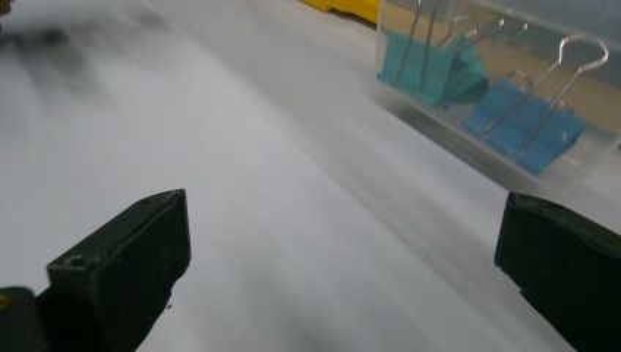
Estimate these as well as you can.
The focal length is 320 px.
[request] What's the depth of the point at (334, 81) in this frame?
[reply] 23.5 cm
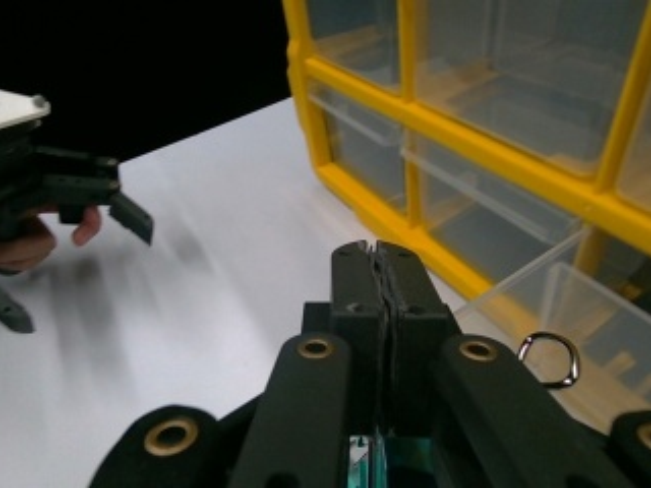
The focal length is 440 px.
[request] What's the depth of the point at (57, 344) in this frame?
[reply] 32.6 cm
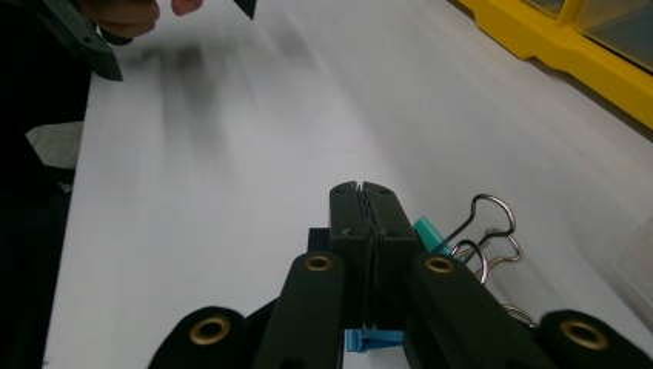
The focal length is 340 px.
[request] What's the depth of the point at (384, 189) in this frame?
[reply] 11.9 cm
